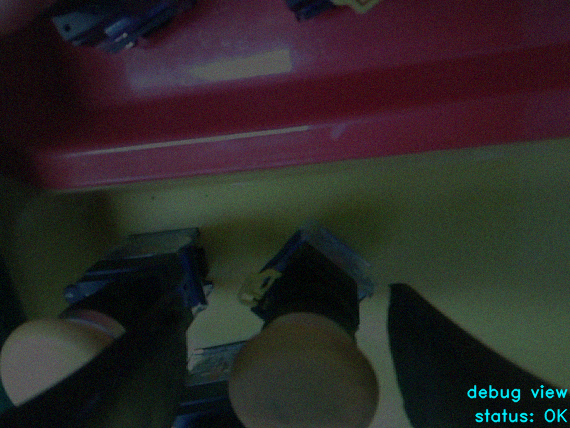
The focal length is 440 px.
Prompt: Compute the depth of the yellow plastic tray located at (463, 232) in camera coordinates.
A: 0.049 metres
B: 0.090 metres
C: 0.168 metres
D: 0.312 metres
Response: C

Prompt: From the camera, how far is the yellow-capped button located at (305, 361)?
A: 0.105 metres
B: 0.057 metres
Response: A

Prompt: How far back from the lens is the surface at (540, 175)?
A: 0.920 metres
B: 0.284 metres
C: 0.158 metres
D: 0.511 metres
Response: C

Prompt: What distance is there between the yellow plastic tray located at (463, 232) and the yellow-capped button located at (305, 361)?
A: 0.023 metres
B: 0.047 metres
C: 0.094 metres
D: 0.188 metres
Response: C

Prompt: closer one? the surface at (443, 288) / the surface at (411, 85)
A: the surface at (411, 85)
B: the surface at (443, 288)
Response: A

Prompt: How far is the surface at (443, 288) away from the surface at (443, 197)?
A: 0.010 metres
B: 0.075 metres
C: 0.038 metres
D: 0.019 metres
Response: C

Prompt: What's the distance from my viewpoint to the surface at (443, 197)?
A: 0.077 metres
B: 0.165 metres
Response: B

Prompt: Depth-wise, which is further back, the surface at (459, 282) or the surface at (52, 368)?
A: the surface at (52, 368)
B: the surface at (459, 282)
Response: B

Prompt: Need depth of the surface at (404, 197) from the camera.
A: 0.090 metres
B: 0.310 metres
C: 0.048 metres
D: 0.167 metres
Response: D

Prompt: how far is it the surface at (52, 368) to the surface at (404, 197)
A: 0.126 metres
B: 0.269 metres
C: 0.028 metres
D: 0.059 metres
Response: A

